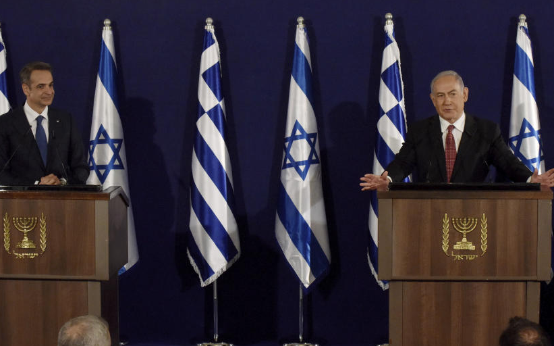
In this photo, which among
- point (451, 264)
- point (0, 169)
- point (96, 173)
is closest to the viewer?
point (451, 264)

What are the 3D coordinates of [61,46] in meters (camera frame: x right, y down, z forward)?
(-1.52, -0.89, 11.58)

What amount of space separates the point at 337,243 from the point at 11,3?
9.43 feet

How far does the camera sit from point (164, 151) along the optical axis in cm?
1161

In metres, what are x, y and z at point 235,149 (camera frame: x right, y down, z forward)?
(-0.29, -0.17, 11.55)

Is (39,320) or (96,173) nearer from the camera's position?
(39,320)

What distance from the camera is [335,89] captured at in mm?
11389

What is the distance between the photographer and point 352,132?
11.4m

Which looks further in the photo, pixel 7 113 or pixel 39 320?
pixel 7 113

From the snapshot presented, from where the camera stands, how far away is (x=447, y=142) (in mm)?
9065

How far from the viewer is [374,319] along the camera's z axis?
1158cm

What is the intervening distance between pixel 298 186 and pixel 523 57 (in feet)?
5.59

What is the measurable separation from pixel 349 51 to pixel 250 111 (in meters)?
0.81

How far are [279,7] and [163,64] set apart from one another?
0.91 metres

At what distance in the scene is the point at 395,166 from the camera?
29.9ft

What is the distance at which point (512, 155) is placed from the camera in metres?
8.84

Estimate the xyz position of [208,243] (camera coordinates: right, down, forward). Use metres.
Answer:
(-0.46, 0.47, 10.98)

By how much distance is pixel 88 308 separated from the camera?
773 cm

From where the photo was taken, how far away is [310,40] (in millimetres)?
11389

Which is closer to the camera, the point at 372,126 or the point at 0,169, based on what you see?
the point at 0,169

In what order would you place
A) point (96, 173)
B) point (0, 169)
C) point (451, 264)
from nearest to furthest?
1. point (451, 264)
2. point (0, 169)
3. point (96, 173)

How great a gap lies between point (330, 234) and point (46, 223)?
4.12 m

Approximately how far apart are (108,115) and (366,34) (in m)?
1.86
